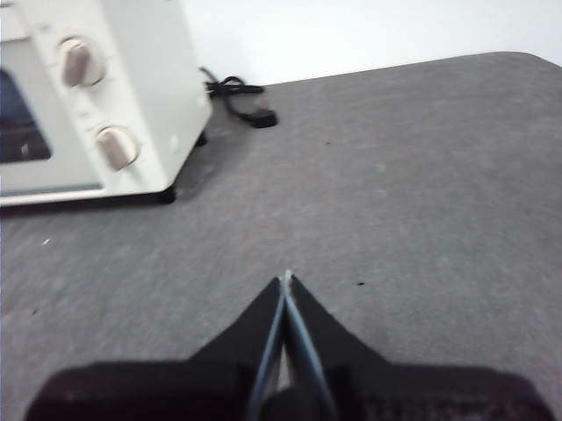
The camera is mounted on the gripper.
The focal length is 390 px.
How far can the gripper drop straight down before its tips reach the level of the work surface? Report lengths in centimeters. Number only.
11.7
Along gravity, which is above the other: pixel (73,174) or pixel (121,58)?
pixel (121,58)
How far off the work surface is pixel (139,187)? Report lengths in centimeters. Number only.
3.4
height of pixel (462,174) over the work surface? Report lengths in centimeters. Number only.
0.0
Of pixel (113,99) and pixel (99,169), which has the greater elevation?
pixel (113,99)
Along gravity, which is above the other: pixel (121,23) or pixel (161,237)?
pixel (121,23)
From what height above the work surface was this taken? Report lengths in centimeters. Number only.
21.3
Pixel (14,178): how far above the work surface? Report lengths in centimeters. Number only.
5.3
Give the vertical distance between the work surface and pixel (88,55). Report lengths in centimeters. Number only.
15.6
